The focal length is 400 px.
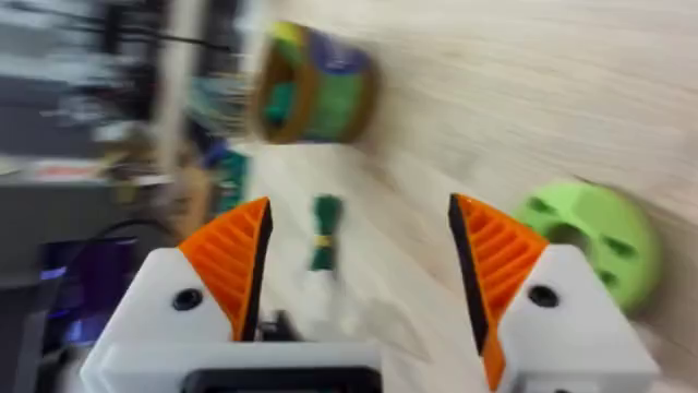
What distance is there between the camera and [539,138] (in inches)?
11.46

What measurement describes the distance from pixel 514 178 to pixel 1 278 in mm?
4060

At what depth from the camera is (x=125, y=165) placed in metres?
3.070

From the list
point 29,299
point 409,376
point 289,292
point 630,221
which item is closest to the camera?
point 630,221

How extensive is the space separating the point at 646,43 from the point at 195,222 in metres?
1.732

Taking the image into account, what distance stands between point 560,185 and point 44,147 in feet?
14.780

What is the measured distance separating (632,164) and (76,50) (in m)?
4.337

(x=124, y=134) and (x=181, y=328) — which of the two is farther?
(x=124, y=134)

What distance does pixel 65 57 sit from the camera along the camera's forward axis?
348.3 centimetres

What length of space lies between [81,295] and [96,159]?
206.7 cm

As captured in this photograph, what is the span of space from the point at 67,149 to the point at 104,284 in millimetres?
2403

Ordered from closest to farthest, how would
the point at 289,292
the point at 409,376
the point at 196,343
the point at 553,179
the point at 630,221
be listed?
1. the point at 196,343
2. the point at 630,221
3. the point at 553,179
4. the point at 409,376
5. the point at 289,292

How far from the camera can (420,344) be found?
0.384 metres

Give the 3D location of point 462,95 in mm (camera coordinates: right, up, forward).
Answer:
(97, 85, 355)

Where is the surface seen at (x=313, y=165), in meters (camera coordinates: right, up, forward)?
(-0.059, 0.037, 0.588)

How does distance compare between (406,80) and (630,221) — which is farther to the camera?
(406,80)

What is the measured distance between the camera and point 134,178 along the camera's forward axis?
8.673ft

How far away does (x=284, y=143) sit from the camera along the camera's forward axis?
45.6 centimetres

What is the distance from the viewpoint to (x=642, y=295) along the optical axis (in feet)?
0.751

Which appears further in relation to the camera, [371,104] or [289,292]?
[289,292]

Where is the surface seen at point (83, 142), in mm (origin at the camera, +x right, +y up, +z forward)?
(-2536, 453, 3731)

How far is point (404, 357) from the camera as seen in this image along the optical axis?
403 mm

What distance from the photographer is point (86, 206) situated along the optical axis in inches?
123.61
